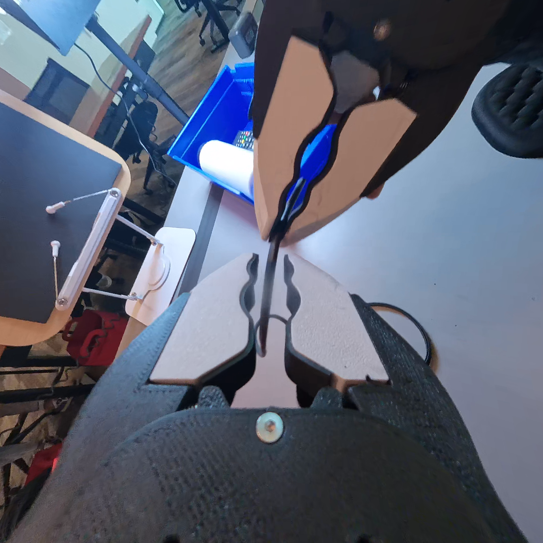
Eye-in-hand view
Input: Guess how far the white roll located at column 226, row 164 is from the lens.
Output: I'd estimate 40 centimetres.
Input: Please tell me the depth of the black chair located at column 511, row 111 as seen from the camera.
Output: The camera is 24 centimetres from the black chair located at column 511, row 111.
Input: From the camera, how far is the surface at column 382, row 275?
Output: Depth: 28 centimetres.
Input: Nearer to camera: the surface at column 476, row 313, or the blue bin located at column 217, row 117?
Output: The surface at column 476, row 313 is in front.
